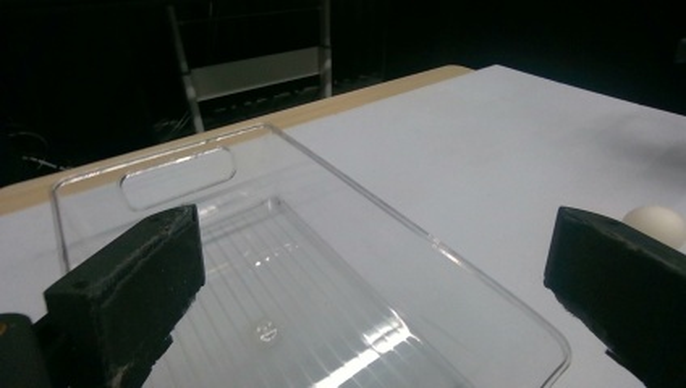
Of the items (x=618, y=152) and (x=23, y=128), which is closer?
(x=618, y=152)

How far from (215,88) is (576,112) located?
1783 millimetres

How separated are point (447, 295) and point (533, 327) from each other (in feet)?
0.18

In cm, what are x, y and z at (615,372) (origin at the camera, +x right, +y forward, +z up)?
(16.5, 21.2, -10.8)

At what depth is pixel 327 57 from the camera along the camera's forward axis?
2047mm

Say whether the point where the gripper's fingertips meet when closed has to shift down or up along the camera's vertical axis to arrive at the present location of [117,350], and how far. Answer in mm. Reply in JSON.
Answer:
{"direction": "down", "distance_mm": 18}

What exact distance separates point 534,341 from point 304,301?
14.8 centimetres

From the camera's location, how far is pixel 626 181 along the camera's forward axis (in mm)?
379

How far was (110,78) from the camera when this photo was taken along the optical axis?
124.0 cm

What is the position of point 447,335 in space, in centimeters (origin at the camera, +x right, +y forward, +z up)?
(6.6, 22.2, -9.0)

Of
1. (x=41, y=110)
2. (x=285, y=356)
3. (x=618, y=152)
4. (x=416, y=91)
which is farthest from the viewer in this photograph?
(x=41, y=110)

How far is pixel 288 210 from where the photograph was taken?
1.096 feet

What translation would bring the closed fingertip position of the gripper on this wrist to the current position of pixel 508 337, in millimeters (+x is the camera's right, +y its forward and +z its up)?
(73, 60, -63)

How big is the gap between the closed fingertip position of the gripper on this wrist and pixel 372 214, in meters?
0.11

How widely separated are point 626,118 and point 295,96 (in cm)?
206.1

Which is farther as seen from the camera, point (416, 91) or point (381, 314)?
point (416, 91)

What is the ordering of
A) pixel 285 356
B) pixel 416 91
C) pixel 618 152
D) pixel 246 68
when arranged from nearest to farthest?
pixel 285 356 < pixel 618 152 < pixel 416 91 < pixel 246 68

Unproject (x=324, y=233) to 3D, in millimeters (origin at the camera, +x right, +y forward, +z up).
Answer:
(-17, 310, -35)

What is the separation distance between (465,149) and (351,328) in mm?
291

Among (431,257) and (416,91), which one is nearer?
(431,257)

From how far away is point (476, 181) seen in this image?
38.0 centimetres

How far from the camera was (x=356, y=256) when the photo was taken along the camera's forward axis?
28.8cm

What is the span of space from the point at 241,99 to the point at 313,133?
75.66 inches

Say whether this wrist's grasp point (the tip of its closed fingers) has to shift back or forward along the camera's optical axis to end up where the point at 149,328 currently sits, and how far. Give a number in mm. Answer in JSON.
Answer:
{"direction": "back", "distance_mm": 49}

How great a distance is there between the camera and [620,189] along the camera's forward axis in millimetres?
366

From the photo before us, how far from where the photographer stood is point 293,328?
234 mm

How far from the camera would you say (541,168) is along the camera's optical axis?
1.313 ft
